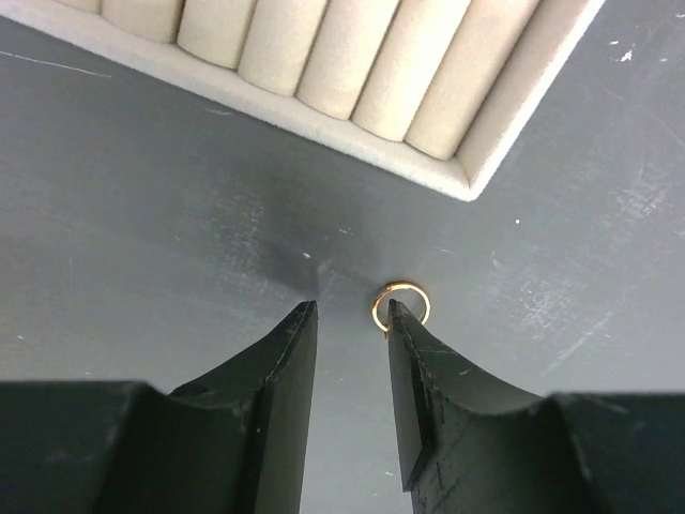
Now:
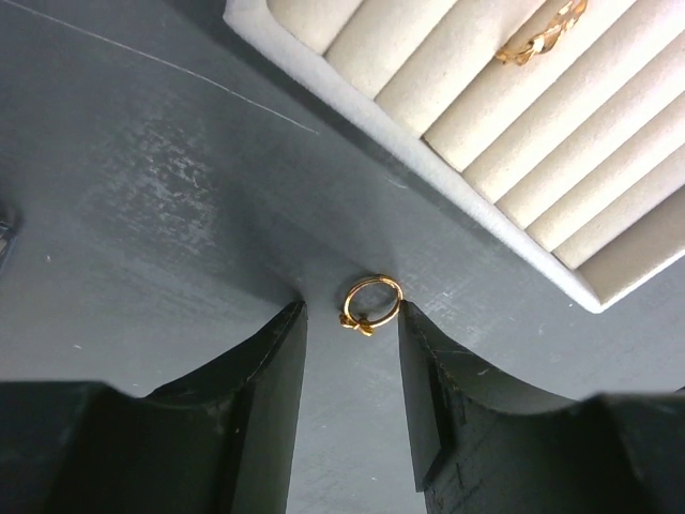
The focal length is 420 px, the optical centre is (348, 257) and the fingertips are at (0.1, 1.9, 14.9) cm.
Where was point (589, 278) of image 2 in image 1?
[461, 162]
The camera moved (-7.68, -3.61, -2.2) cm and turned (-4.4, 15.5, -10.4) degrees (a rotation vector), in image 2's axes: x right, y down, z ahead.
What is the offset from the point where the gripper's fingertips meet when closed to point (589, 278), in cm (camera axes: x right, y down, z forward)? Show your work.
In image 1: (461, 162)
Lens distortion: small
Without the rotation = (461, 162) rotated by (4.4, -15.5, 10.4) degrees = (364, 143)
Parallax in x = 364 - 589 = -225 px
Pixels from centre = 364 - 348 = 16 px
Depth = (focal length * move right - pixels from centre * move ahead) / parallax = (420 * (-7.68) - 16 * (-2.2)) / (-225) = (-3225.6 - (-35.2)) / (-225) = -3190.4 / (-225) = 14.2 cm
Right of the camera: about 8.3 cm
Down from the camera: about 0.7 cm
Offset = (right, down, depth) - fingertips = (8.3, 0.7, 14.2) - (0.1, 1.9, 14.9) = (8.2, -1.2, -0.7) cm
Would closing now pinch that exact spot? no
